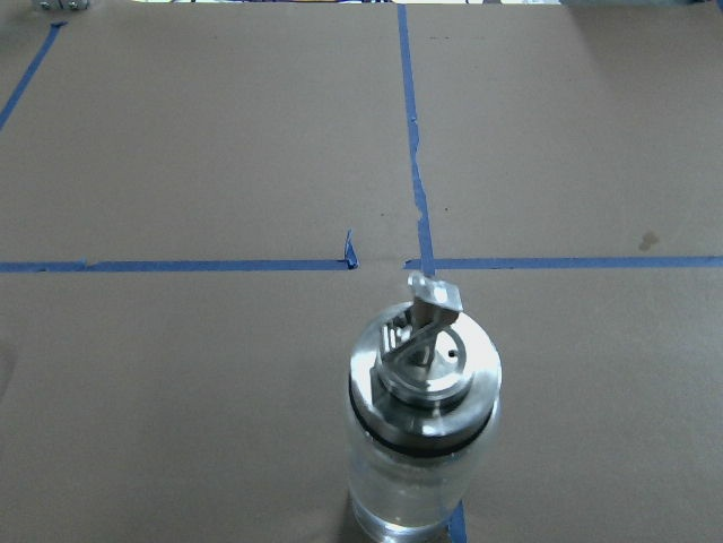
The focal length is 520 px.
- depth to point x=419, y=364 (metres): 0.17
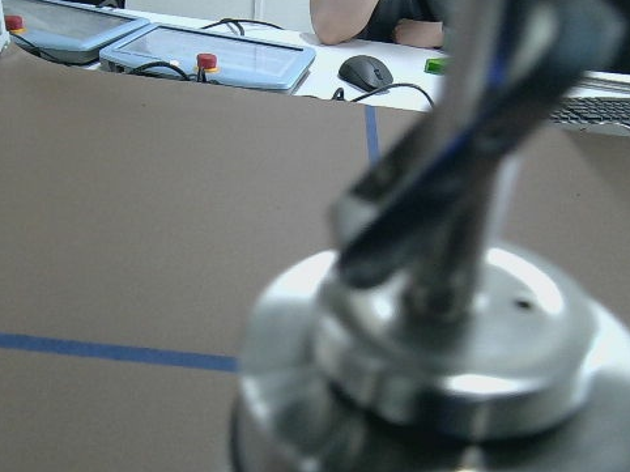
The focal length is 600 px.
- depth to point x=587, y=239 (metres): 0.45
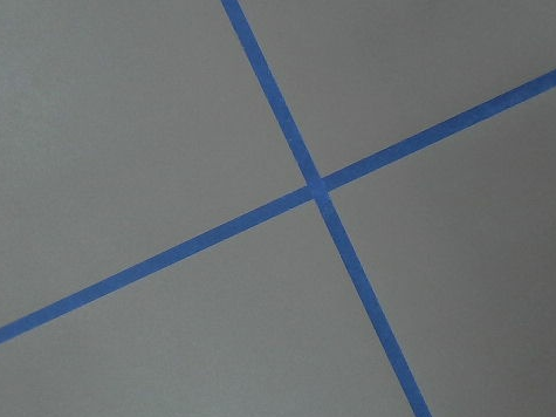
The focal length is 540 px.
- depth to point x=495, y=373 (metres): 0.35
